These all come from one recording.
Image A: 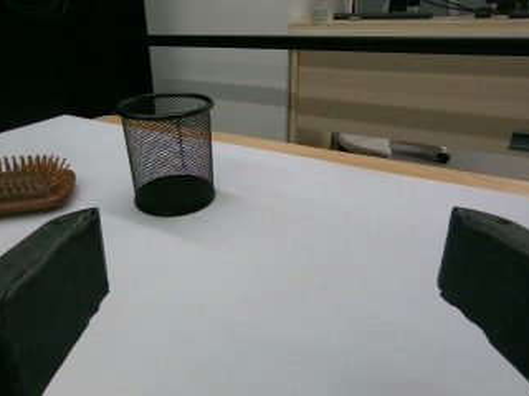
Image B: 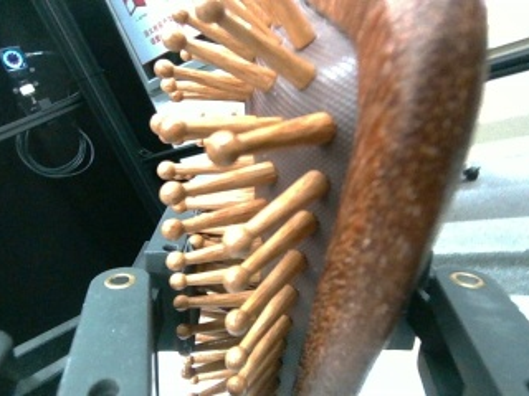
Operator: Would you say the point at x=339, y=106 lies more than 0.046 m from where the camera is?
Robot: yes
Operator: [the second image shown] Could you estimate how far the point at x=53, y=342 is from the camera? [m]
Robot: About 0.064 m from the camera.
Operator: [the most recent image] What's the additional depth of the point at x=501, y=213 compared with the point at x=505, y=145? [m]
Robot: Something like 0.290 m.
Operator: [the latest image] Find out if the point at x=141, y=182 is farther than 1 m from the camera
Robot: yes
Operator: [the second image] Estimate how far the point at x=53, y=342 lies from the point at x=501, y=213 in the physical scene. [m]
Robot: ~1.715 m
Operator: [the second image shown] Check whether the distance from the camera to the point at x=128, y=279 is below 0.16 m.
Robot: yes
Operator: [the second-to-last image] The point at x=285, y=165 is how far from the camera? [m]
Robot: I'd say 0.446 m.
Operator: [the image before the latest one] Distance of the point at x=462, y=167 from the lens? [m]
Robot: Approximately 1.939 m.
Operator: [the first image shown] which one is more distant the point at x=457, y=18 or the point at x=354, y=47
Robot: The point at x=457, y=18.
